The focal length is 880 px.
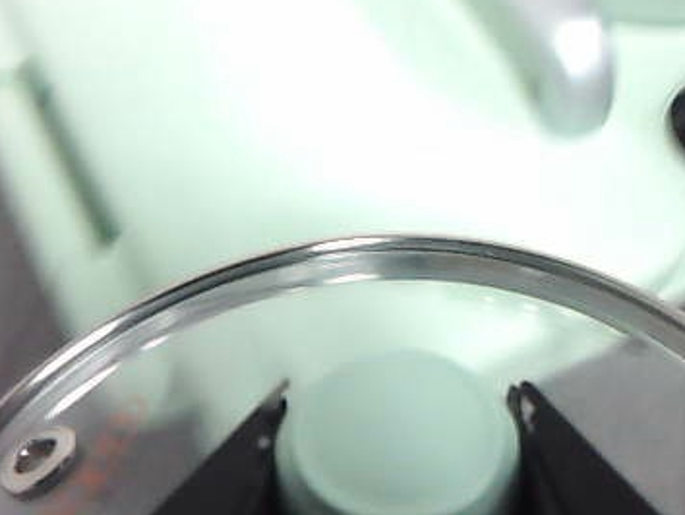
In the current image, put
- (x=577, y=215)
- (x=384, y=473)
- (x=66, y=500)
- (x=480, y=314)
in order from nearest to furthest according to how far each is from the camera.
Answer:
(x=384, y=473), (x=66, y=500), (x=480, y=314), (x=577, y=215)

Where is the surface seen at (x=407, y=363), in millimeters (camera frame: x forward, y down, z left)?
(113, 14, -8)

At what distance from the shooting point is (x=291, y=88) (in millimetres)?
289

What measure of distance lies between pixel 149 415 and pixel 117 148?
0.130 m

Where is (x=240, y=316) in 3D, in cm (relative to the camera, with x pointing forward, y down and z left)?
(18.7, 1.2, 2.1)

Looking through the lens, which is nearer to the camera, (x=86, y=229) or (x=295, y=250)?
(x=295, y=250)

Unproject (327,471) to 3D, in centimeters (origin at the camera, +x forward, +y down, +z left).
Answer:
(9.9, 2.4, 0.2)

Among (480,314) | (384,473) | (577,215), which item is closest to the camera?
(384,473)

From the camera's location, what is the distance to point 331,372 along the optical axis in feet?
0.365

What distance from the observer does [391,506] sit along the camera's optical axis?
0.096m

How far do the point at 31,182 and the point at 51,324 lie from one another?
0.247ft

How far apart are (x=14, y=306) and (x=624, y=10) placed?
263 mm

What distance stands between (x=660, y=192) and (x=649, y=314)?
0.107m

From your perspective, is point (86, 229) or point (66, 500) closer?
point (66, 500)

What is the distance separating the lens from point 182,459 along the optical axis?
0.551 ft

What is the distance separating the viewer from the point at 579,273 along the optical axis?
0.595ft

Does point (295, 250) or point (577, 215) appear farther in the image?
point (577, 215)

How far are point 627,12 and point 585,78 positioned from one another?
93 mm

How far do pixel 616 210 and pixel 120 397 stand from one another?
0.165m

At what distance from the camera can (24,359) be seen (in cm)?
34.1

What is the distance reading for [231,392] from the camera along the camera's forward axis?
177mm

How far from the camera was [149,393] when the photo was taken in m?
0.175

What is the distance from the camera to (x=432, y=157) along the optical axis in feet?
0.908
